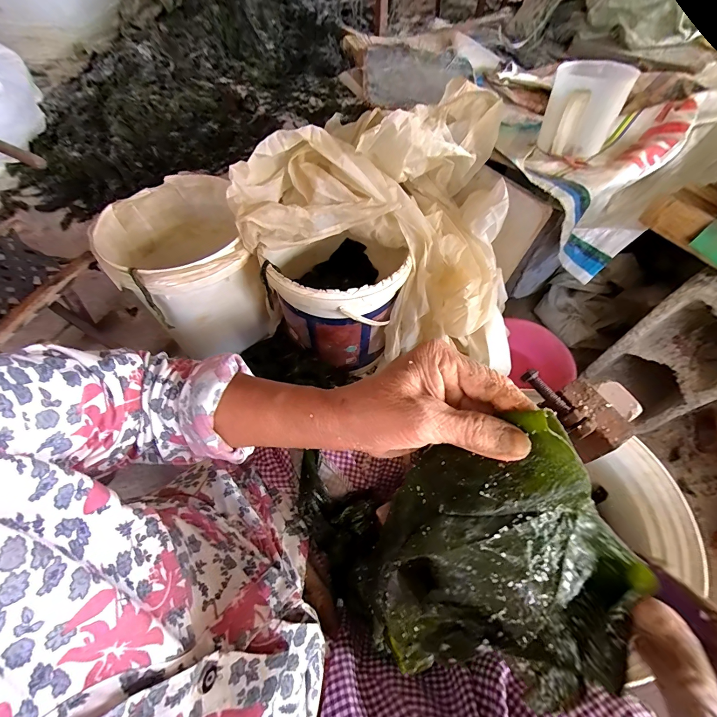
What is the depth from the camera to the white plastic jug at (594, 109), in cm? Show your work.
Opposite edges: (604, 60), (576, 158)
Actual size across the view ≈ 20.2 cm
Size in pixels = √((604 - 576)² + (158 - 60)²) = 102 px
Focal length ≈ 340 px
Distance from the camera = focal length · actual size / size in pixels = 340 · 20.2 / 102 = 67.3 cm
